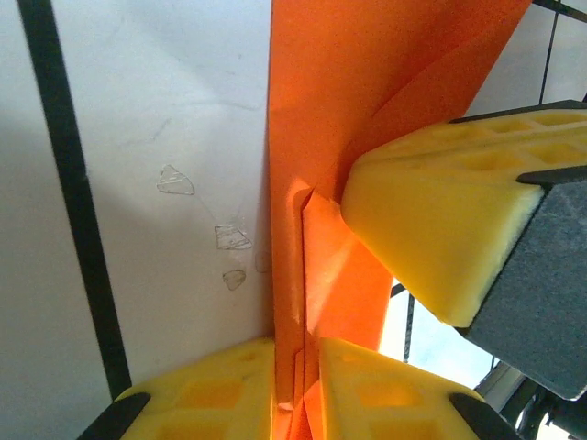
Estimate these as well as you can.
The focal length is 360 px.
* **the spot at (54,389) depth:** 0.061 m
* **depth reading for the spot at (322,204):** 0.089 m
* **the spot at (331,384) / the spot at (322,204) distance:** 0.040 m
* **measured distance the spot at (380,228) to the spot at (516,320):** 0.033 m
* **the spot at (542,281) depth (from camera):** 0.067 m
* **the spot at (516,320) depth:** 0.071 m
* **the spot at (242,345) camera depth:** 0.084 m
